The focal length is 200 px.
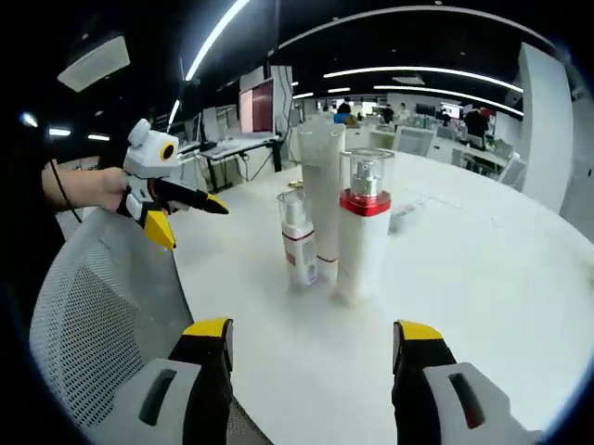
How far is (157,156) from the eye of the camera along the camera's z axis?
0.19 metres

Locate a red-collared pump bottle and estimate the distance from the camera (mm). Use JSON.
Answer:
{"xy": [365, 227], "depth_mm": 155}

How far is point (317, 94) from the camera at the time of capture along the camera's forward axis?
174.48 inches

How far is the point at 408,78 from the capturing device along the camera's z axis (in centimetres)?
352.1

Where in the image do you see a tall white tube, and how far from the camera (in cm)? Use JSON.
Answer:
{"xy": [322, 190], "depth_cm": 19.4}

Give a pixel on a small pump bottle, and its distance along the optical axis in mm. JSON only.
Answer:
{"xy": [297, 238], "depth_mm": 196}

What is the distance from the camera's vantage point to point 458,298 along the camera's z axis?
19.5cm

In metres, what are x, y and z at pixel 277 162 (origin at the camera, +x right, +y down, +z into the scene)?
(-0.154, -0.329, 0.891)

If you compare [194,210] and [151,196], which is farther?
[194,210]

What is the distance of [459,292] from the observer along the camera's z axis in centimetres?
20.2

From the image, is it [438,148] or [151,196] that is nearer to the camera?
[151,196]

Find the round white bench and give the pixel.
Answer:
[520, 278]

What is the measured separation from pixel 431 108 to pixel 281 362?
18.473 ft

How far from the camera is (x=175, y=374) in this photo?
0.05m

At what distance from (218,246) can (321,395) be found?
0.991ft

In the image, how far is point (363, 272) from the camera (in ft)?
0.60

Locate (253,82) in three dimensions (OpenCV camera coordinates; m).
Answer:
(-1.290, -3.459, 3.458)

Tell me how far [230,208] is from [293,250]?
344mm

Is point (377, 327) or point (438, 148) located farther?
point (438, 148)

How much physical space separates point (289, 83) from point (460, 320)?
505.8 centimetres

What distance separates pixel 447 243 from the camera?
0.963 feet
